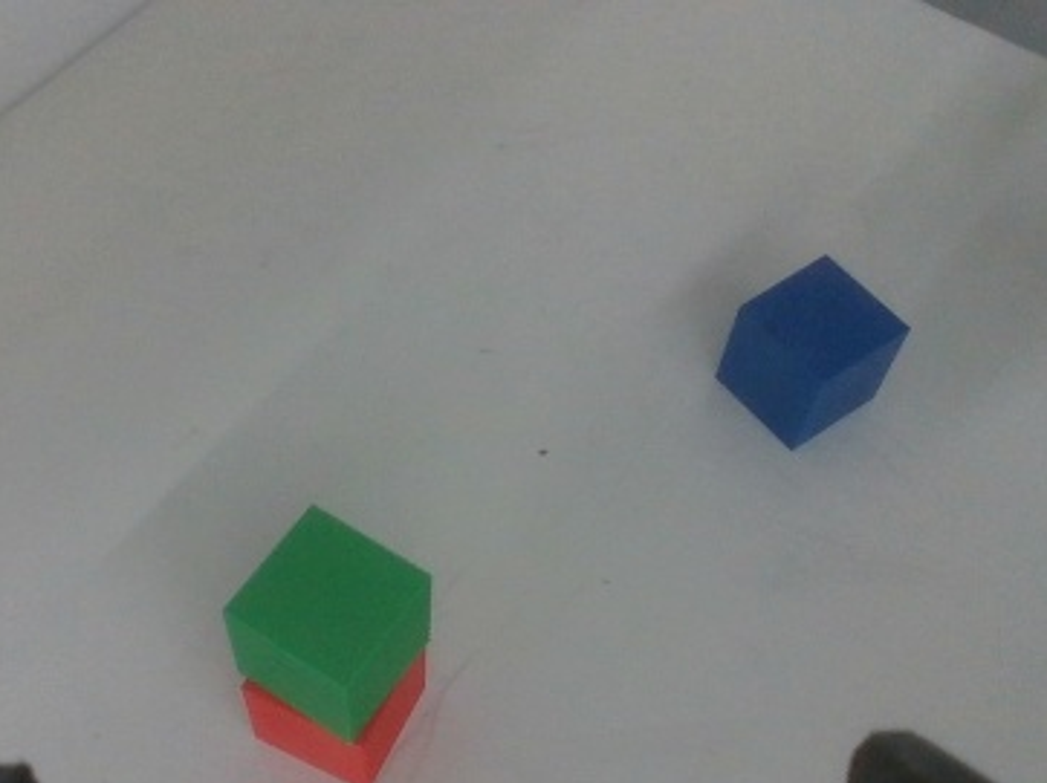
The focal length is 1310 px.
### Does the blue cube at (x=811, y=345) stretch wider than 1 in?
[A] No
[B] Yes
B

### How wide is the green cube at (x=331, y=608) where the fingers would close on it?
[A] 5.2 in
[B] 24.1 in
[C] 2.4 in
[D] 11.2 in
C

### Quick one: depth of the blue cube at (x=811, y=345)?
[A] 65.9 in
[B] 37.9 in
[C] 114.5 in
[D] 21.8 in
D

